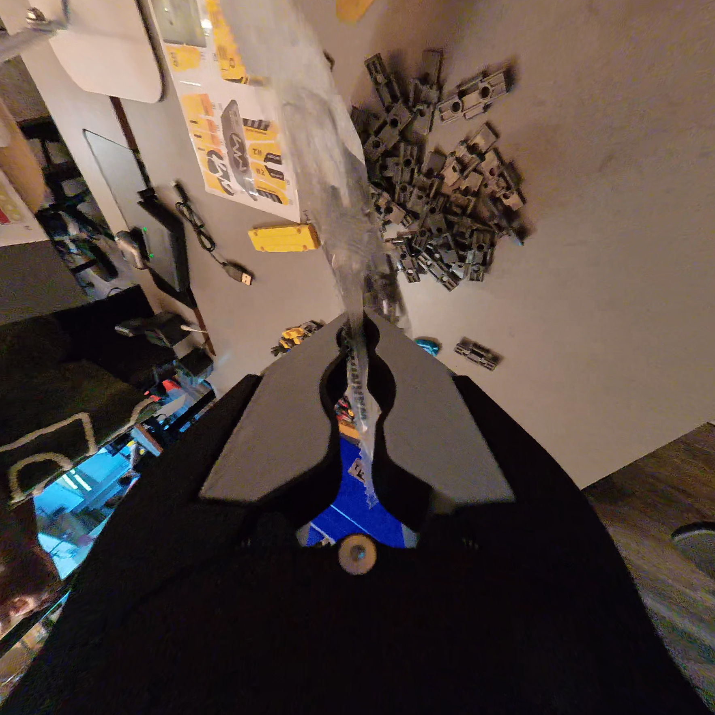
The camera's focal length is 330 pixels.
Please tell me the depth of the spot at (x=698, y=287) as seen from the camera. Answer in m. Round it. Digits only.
0.18
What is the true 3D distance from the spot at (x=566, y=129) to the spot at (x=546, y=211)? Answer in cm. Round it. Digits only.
4
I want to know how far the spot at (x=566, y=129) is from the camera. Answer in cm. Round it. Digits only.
16
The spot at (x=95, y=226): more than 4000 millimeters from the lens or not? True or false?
False
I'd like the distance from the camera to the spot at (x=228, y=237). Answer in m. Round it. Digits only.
0.38
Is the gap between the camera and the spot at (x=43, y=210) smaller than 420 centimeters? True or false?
True
